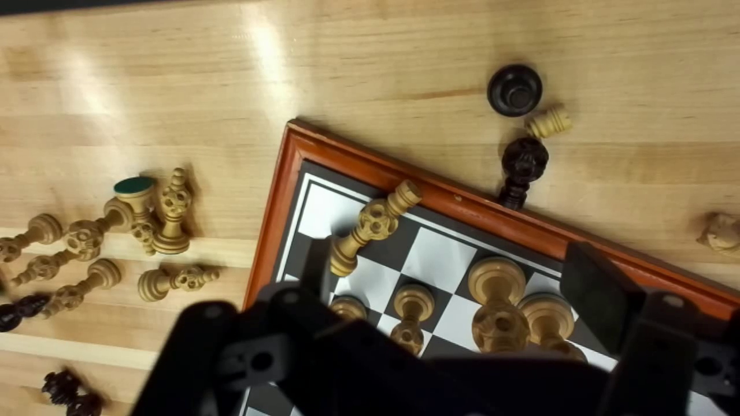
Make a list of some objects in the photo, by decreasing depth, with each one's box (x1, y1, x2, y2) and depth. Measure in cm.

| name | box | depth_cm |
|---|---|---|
| dark wooden chess piece | [42, 369, 82, 406] | 45.9 |
| light wooden chess piece | [39, 259, 121, 319] | 38.4 |
| light wooden chess piece | [0, 214, 63, 262] | 37.9 |
| light wooden chess piece | [138, 266, 220, 302] | 36.1 |
| light wooden chess piece | [9, 250, 77, 287] | 34.4 |
| light wooden chess piece | [114, 176, 159, 255] | 32.6 |
| light wooden chess piece | [152, 168, 192, 254] | 32.6 |
| light wooden chess piece | [64, 198, 134, 261] | 31.9 |
| light wooden chess piece | [390, 284, 434, 355] | 29.5 |
| wooden chessboard | [245, 121, 737, 416] | 28.9 |
| light wooden chess piece | [519, 294, 586, 362] | 27.3 |
| light wooden chess piece | [468, 257, 530, 353] | 27.1 |
| light wooden chess piece | [330, 180, 422, 277] | 26.3 |
| dark wooden chess piece | [498, 137, 549, 210] | 25.1 |
| light wooden chess piece | [526, 105, 572, 139] | 24.6 |

